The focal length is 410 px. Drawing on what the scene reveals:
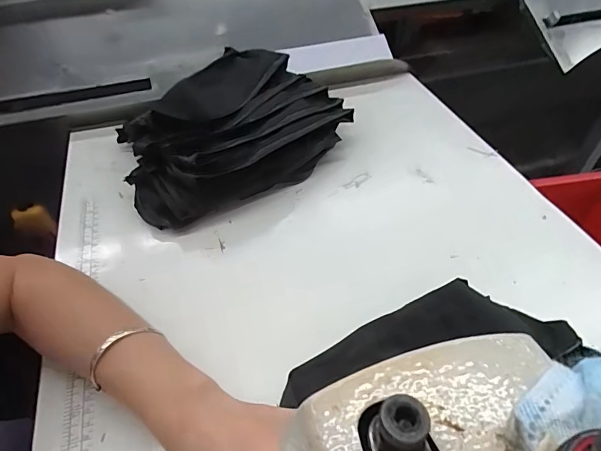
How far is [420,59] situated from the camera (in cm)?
198.7

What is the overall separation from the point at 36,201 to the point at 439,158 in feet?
2.795

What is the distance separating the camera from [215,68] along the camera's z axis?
574 millimetres

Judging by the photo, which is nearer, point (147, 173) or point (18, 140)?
point (147, 173)

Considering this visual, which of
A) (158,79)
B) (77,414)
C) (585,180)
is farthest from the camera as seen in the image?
(585,180)

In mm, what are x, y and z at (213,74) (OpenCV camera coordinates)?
(-123, -212, 571)

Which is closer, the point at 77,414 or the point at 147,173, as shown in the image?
the point at 77,414

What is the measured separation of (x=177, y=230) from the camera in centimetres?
43.2

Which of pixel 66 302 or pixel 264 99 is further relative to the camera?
pixel 264 99

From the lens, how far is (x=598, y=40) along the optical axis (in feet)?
3.046

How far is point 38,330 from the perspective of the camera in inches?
11.99

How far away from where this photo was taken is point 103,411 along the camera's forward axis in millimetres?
303

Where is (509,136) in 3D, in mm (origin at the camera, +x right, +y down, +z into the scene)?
(931, -398, 1859)

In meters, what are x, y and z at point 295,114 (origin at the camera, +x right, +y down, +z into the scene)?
(-0.006, -0.134, 0.494)

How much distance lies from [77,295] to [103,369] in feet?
0.222

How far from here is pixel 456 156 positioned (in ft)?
1.681

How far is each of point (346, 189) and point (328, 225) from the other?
5.2cm

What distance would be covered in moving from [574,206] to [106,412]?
1144 millimetres

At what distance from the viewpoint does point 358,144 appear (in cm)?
54.8

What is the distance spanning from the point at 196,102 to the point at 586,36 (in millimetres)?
888

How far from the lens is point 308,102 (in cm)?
52.1

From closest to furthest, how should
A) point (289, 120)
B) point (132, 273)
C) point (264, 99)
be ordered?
point (132, 273), point (289, 120), point (264, 99)

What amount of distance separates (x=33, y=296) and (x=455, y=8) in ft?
3.446
